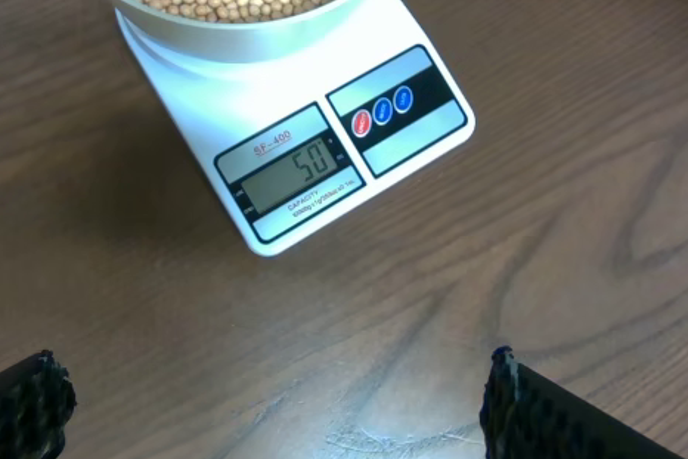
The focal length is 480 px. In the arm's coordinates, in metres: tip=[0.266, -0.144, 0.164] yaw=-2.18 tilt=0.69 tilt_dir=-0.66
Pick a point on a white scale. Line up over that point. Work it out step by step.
White scale: at (312, 124)
Going straight down, the gripper lands at: (265, 353)
Offset right in the picture: about 0.023 m
Offset up in the picture: about 0.126 m
Picture right, in the arm's axes = (cos(yaw), sin(yaw)) = (cos(-2.18), sin(-2.18)) = (-0.572, -0.820)
Picture up, in the arm's axes = (-sin(yaw), cos(yaw)) = (0.820, -0.572)
Move = offset right * picture right + offset up * picture up = 0.023 * (-0.572, -0.820) + 0.126 * (0.820, -0.572) = (0.090, -0.091) m
New position = tip + move = (0.266, -0.144) + (0.090, -0.091) = (0.356, -0.235) m
Length of the move = sqrt(0.090^2 + (-0.091)^2) = 0.128 m
Lined up before moving (within 0.02 m)? 0.128 >= 0.02, so no
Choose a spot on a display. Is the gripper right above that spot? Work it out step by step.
Display: at (309, 164)
Going straight down, the gripper lands at: (265, 353)
Offset right in the picture: about 0.022 m
Offset up in the picture: about 0.103 m
Picture right, in the arm's axes = (cos(yaw), sin(yaw)) = (cos(-2.18), sin(-2.18)) = (-0.572, -0.820)
Picture up, in the arm's axes = (-sin(yaw), cos(yaw)) = (0.820, -0.572)
Move = offset right * picture right + offset up * picture up = 0.022 * (-0.572, -0.820) + 0.103 * (0.820, -0.572) = (0.072, -0.077) m
New position = tip + move = (0.266, -0.144) + (0.072, -0.077) = (0.338, -0.221) m
Length of the move = sqrt(0.072^2 + (-0.077)^2) = 0.105 m
Lined up (within 0.02 m)? 0.105 >= 0.02, so no
